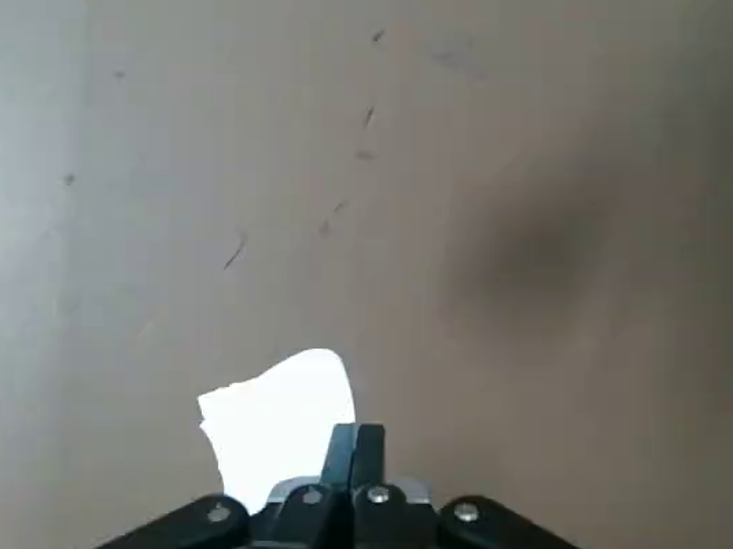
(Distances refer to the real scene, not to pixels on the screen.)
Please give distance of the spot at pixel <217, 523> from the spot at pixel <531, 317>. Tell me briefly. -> Straight line: 0.231 m.
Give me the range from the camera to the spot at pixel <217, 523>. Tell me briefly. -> It's roughly 0.101 m from the lens.
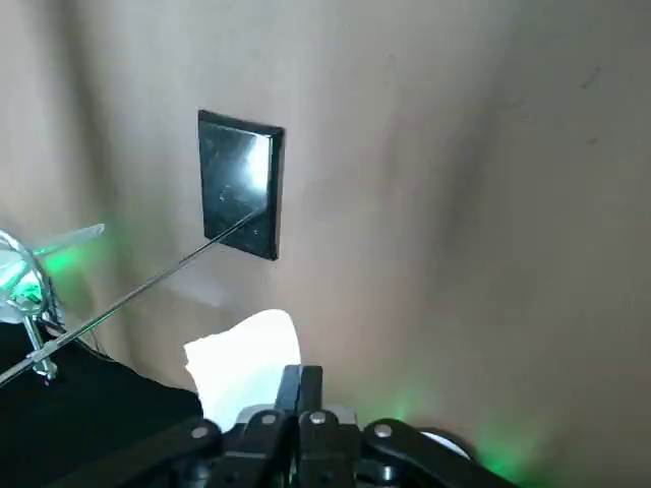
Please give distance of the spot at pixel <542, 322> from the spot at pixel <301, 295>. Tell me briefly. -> Straight line: 0.347 m.
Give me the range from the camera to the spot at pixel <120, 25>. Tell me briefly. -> It's roughly 0.546 m from the lens.
